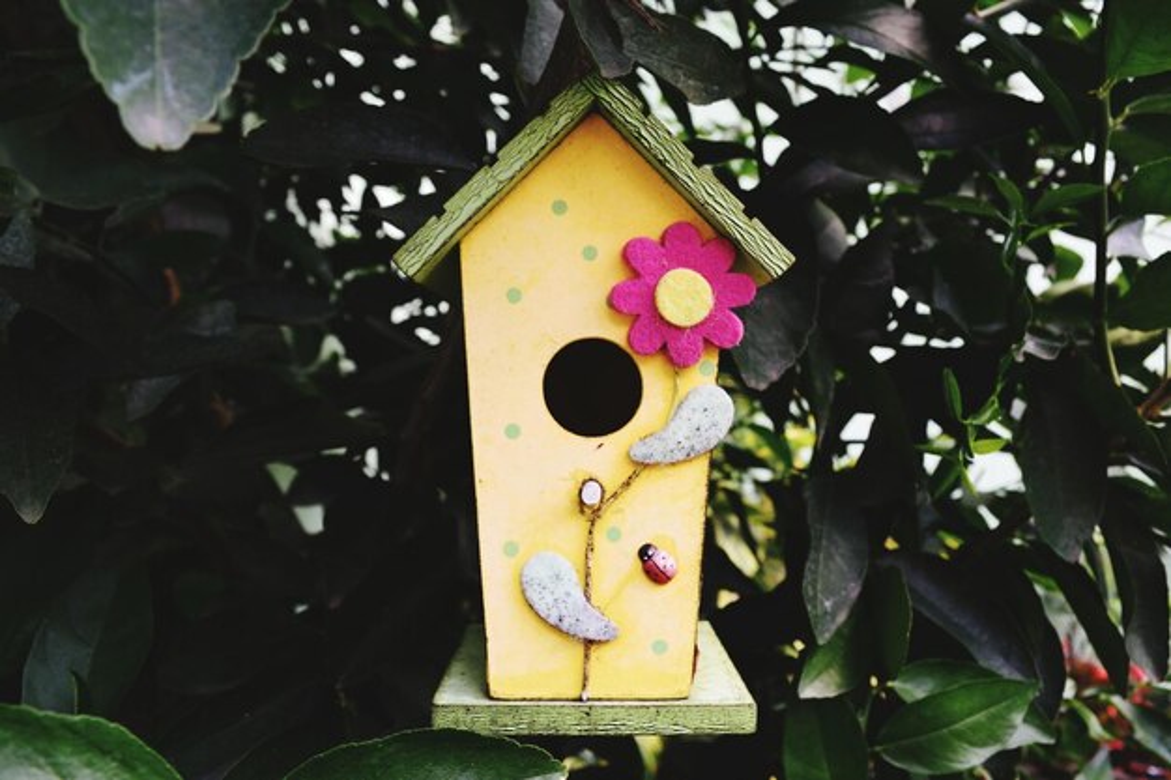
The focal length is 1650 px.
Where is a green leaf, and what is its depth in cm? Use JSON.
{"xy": [356, 139], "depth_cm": 52.9}
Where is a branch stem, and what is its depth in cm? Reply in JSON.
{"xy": [1100, 232], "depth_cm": 58.5}
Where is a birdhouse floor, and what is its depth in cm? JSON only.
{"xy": [597, 719], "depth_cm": 49.4}
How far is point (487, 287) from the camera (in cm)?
49.9
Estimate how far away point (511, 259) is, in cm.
49.9
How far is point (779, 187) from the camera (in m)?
0.595
